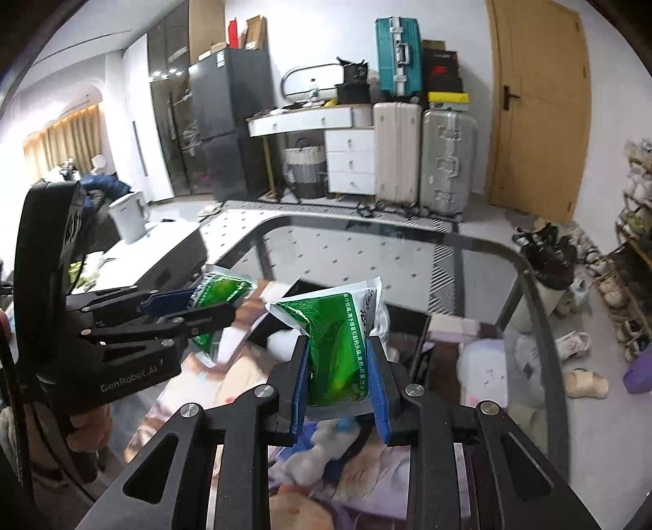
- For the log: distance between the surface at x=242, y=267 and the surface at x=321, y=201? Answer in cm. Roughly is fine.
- Roughly 147 centimeters.
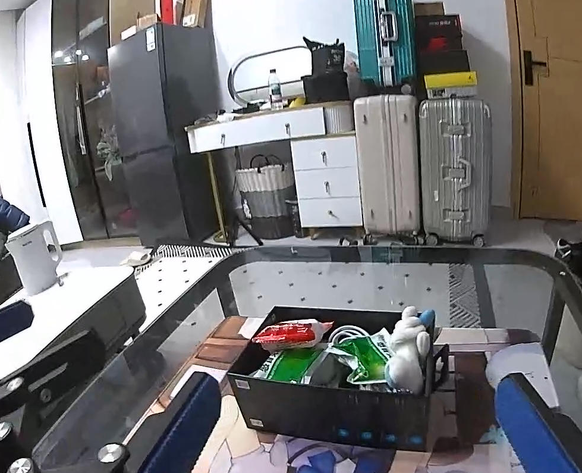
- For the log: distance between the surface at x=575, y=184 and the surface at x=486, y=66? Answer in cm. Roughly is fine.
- Roughly 91 centimeters.
